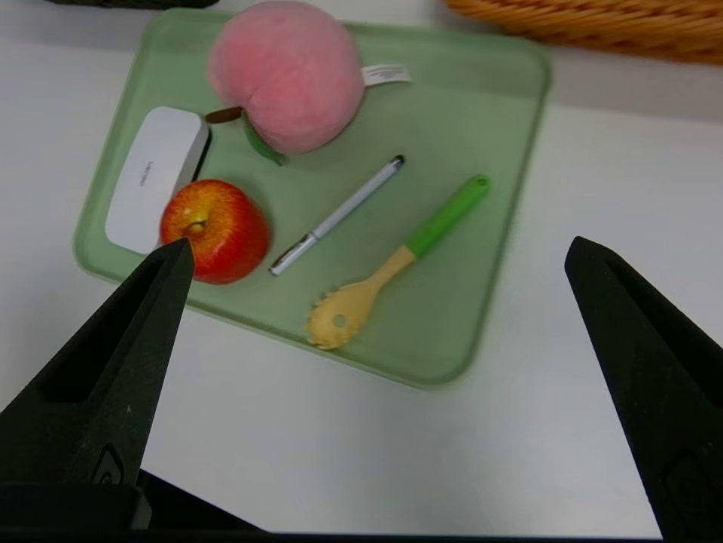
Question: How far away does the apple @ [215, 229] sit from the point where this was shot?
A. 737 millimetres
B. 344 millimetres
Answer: B

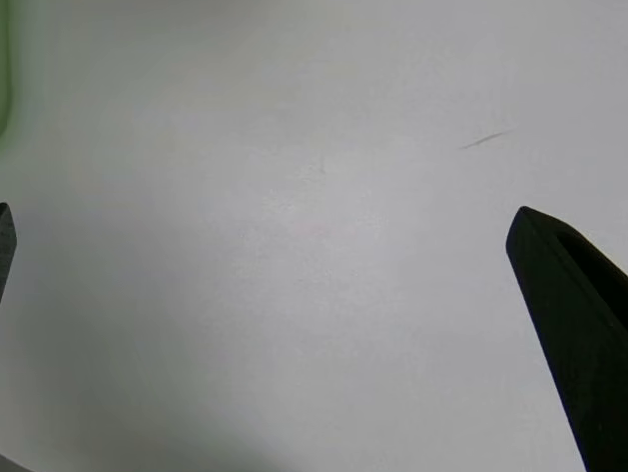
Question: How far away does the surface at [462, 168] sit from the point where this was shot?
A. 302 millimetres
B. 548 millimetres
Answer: A

